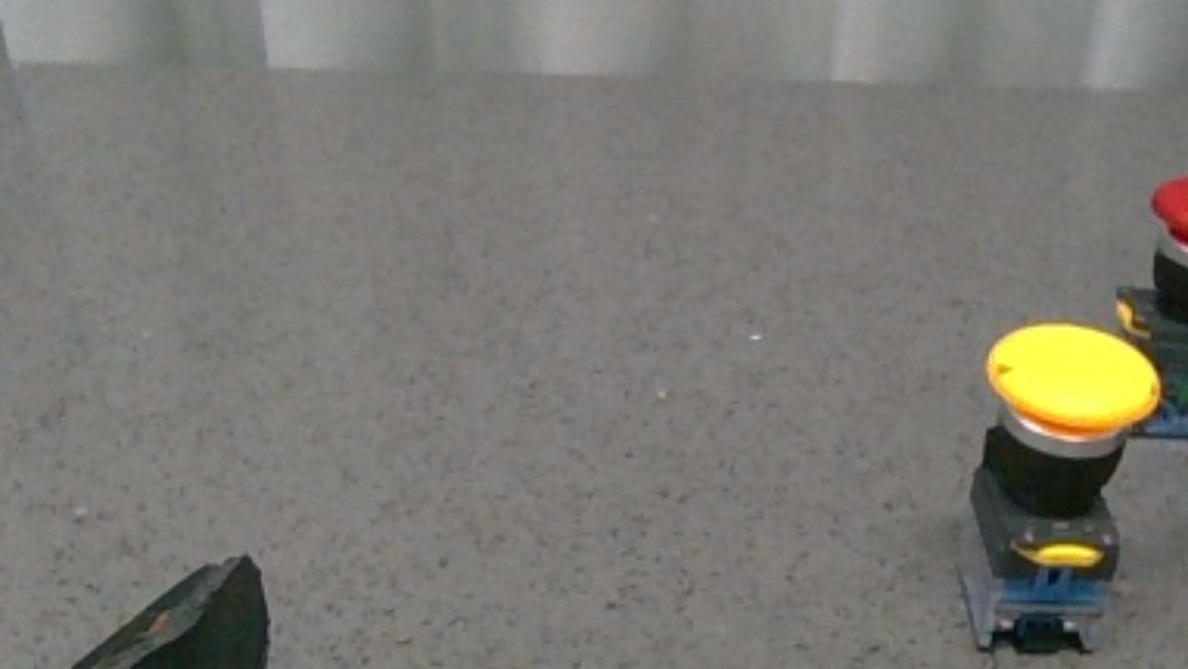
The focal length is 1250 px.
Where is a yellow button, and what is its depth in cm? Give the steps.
Position in the image: (1083, 384)
Opposite edges: (986, 369), (1159, 391)
Size in pixels = √((1159 − 986)² + (391 − 369)²) = 174 px
True size ≈ 3.8 cm
Distance from the camera = focal length × true size ÷ size in pixels = 1250 × 3.8 ÷ 174 = 27.3 cm
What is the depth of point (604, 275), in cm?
47.9
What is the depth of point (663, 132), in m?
0.617
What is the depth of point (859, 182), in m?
0.566
